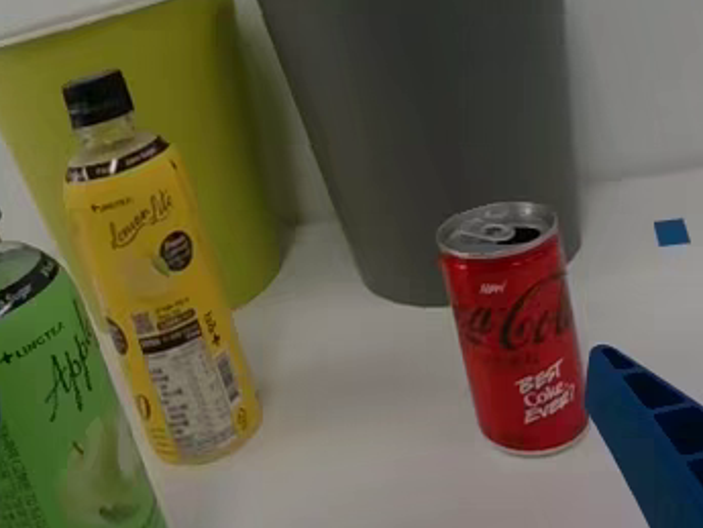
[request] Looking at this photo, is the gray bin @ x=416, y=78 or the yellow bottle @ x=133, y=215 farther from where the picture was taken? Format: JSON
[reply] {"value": "gray bin"}
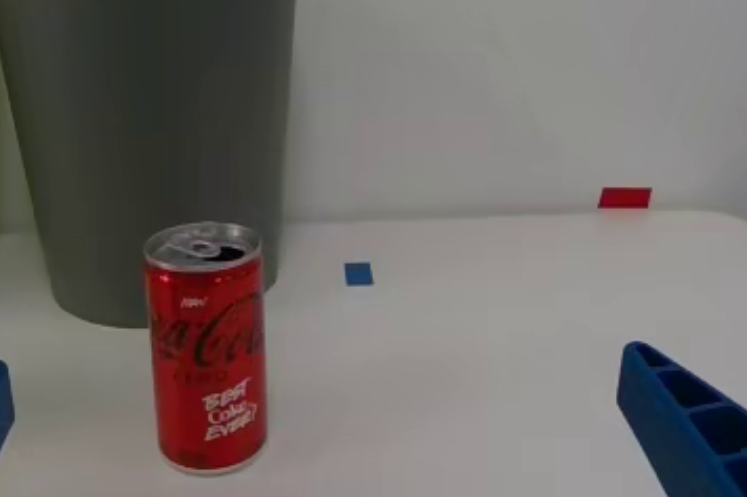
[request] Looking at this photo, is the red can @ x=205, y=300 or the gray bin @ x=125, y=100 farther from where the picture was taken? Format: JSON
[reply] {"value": "gray bin"}
